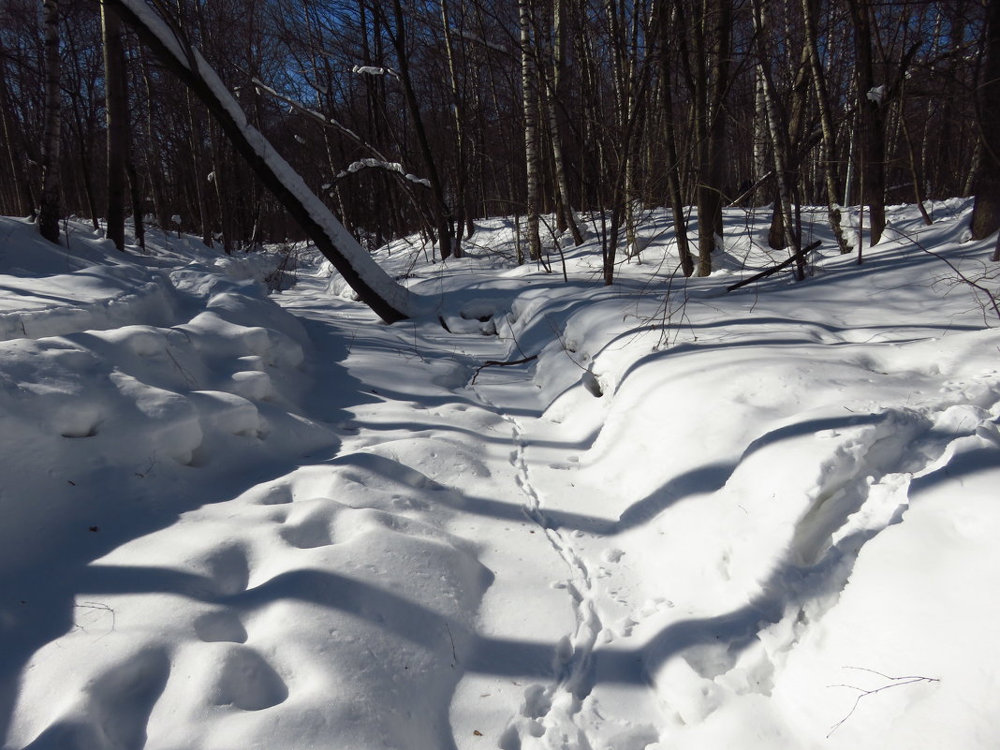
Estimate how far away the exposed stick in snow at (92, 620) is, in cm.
192.8
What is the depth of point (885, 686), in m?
1.469
